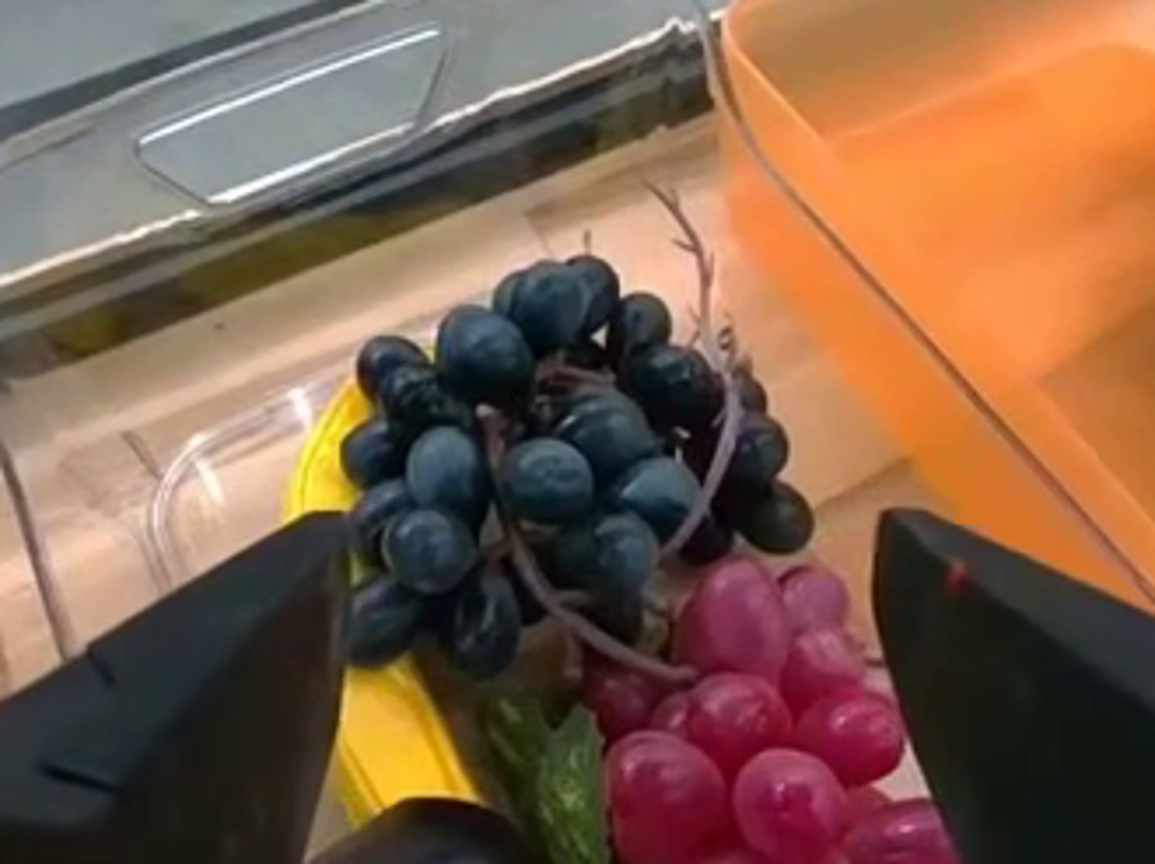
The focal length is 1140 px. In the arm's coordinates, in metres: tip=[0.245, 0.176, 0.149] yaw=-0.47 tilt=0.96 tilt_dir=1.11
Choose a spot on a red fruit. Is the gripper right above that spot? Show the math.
Red fruit: pixel (666, 785)
Spot straight below the gripper: (592, 799)
Gap right in the image: about 0.012 m
Gap up in the image: about 0.001 m
Image right, in the arm's axes = (cos(yaw), sin(yaw)) = (cos(-0.47), sin(-0.47)) = (0.892, -0.453)
Image up, in the arm's axes = (-sin(yaw), cos(yaw)) = (0.453, 0.892)
Move = gap right * image right + gap up * image up = 0.012 * (0.892, -0.453) + 0.001 * (0.453, 0.892) = (0.011, -0.005) m
New position = tip + move = (0.245, 0.176) + (0.011, -0.005) = (0.256, 0.171) m
Distance to move = sqrt(0.011^2 + (-0.005)^2) = 0.012 m
Lined up (within 0.02 m)? 0.012 < 0.02, so yes
